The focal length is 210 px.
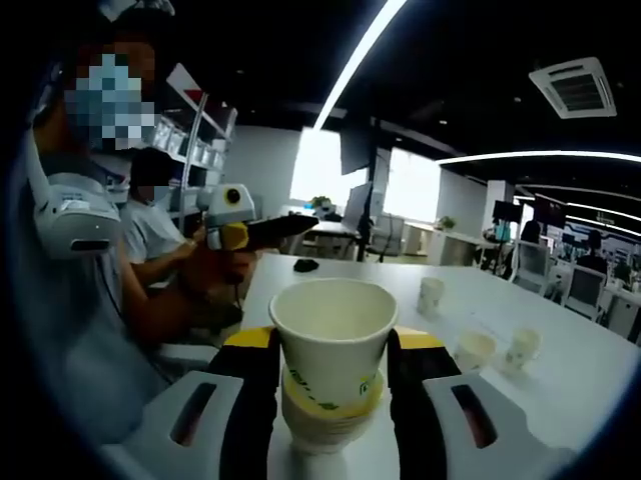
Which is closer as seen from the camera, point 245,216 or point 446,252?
point 245,216

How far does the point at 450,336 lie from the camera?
0.37 metres

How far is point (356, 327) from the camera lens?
0.13 metres

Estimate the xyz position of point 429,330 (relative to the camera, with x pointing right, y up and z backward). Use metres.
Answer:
(0.218, -0.217, -0.399)

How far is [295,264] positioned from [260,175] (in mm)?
4592

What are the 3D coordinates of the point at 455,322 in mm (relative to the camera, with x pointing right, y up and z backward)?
(312, -225, -432)

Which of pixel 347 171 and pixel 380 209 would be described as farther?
pixel 380 209

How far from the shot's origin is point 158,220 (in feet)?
2.47

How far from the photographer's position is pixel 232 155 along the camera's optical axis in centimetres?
454.7

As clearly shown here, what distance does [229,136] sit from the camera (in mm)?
2968

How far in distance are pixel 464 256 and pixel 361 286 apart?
15.281 feet

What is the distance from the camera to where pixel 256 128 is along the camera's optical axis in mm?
4569

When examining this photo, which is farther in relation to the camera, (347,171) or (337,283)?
(347,171)

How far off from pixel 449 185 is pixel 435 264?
120.59 inches

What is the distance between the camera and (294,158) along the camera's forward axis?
15.922ft

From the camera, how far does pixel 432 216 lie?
5676 mm

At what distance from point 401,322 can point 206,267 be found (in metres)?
0.41

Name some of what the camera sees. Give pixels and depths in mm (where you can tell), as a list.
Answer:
- paper cup [329, 345]: 74 mm
- table [561, 400]
